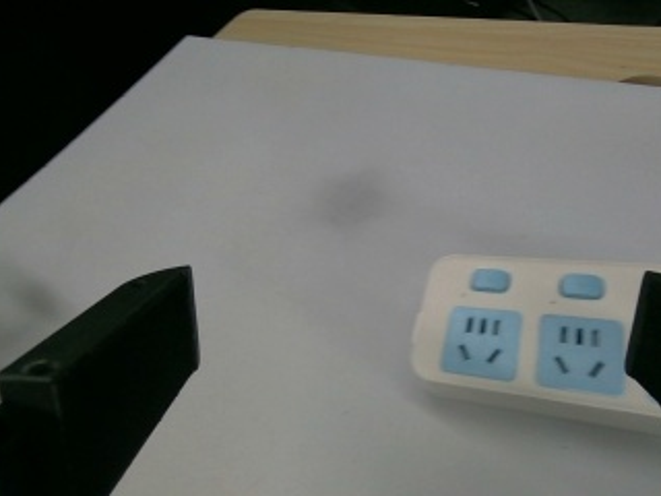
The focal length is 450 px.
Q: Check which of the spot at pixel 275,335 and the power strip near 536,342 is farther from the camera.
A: the spot at pixel 275,335
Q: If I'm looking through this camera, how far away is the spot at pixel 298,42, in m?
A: about 0.534 meters
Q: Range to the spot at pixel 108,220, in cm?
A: about 43.2 centimeters
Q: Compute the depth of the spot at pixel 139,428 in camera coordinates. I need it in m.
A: about 0.076 meters
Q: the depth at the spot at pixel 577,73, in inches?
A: about 13.4 inches
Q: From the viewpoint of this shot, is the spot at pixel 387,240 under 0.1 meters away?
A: no
